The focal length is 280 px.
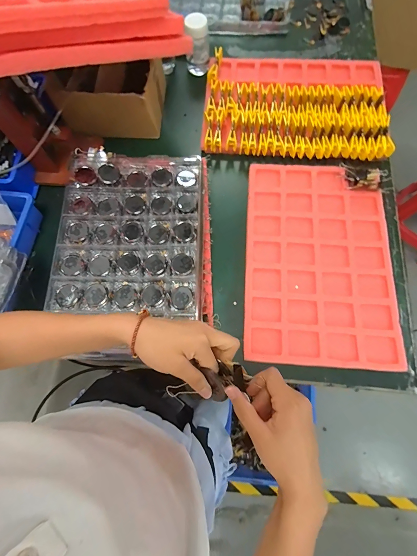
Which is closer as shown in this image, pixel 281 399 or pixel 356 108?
pixel 281 399

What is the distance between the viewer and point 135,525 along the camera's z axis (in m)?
0.22

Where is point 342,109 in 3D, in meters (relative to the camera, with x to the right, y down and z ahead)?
(0.357, -0.449, 0.742)

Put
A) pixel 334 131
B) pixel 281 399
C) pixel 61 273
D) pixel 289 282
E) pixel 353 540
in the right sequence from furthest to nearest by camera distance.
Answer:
1. pixel 353 540
2. pixel 334 131
3. pixel 289 282
4. pixel 61 273
5. pixel 281 399

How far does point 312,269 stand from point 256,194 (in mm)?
239

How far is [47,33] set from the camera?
0.46 meters

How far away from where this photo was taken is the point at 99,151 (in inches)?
28.18

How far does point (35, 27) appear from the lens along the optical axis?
439mm

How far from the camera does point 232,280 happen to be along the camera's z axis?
2.206 feet

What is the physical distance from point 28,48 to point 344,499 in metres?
1.77

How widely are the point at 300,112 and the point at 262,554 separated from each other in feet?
2.85

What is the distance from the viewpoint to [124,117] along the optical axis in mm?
709

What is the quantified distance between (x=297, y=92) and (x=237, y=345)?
2.497 feet

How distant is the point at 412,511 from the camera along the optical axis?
1.18m

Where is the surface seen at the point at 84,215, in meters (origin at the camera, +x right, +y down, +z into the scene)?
(-0.273, -0.137, 0.611)

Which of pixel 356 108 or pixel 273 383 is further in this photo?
pixel 356 108

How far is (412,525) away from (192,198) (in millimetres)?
1587

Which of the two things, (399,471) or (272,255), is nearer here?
(272,255)

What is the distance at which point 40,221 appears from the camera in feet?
2.38

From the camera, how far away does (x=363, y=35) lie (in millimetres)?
912

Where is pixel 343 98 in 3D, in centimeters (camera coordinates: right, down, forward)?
(36.2, -48.3, 74.9)

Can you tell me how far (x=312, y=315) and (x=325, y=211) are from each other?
0.27 metres

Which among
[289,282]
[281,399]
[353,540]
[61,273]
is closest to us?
[281,399]
